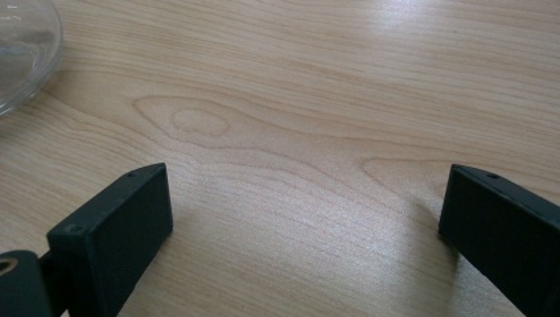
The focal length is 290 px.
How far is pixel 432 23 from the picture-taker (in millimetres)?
148

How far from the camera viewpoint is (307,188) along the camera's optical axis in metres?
0.103

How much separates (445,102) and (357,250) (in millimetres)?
76

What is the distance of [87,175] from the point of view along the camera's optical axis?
4.19 inches

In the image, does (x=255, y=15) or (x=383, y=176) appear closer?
(x=383, y=176)

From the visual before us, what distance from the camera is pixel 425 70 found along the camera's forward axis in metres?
0.131

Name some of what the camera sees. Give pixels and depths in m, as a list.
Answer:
- jar [23, 53]: 0.132 m

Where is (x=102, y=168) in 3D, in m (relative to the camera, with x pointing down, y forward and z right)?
(0.004, 0.108, -0.067)

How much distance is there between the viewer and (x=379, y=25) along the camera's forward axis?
0.147 metres

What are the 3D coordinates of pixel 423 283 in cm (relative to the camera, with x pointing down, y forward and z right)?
(3.8, 8.7, 4.4)

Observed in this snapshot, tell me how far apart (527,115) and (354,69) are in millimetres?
73

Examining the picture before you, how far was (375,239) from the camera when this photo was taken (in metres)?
0.094

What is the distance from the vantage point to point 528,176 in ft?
0.342

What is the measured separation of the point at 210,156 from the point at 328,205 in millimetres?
47

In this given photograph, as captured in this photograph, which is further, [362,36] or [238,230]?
[362,36]

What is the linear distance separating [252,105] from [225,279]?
69 millimetres

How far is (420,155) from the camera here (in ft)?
0.358

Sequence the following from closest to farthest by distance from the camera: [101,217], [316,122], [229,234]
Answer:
1. [101,217]
2. [229,234]
3. [316,122]
